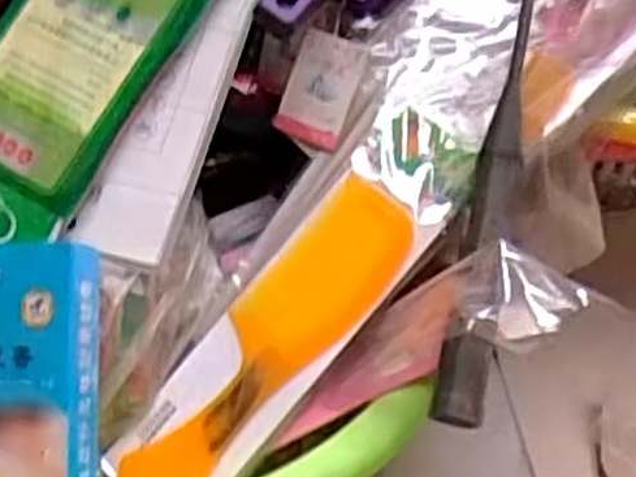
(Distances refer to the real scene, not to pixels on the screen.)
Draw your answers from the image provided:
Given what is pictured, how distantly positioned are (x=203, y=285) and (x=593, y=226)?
8.75 inches

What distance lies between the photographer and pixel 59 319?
0.46 metres

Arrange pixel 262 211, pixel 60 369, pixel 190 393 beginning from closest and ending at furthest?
pixel 60 369
pixel 190 393
pixel 262 211

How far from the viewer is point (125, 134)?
0.53 meters

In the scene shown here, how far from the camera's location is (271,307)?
0.52 meters

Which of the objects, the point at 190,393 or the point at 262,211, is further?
the point at 262,211

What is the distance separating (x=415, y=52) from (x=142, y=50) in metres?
0.15

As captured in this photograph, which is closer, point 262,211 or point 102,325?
point 102,325

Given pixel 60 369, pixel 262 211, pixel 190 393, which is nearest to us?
pixel 60 369

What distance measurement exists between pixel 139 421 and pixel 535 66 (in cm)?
29.3

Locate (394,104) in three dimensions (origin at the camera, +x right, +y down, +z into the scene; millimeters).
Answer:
(42, -75, 550)

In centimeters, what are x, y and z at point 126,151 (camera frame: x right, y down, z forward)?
(-10.5, -4.8, 52.4)

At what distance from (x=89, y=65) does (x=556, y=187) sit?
0.27 meters

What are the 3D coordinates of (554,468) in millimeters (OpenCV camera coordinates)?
(166, 164, 707)

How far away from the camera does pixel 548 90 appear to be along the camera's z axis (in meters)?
0.55

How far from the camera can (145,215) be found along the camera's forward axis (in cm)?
51.7

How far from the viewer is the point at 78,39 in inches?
20.67

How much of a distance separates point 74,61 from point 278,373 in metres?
0.20

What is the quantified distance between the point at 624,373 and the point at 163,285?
1.326ft

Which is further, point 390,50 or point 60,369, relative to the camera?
point 390,50

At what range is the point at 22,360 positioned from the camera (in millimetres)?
456

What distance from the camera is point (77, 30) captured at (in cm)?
52.7

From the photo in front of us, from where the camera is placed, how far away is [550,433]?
73.0 cm
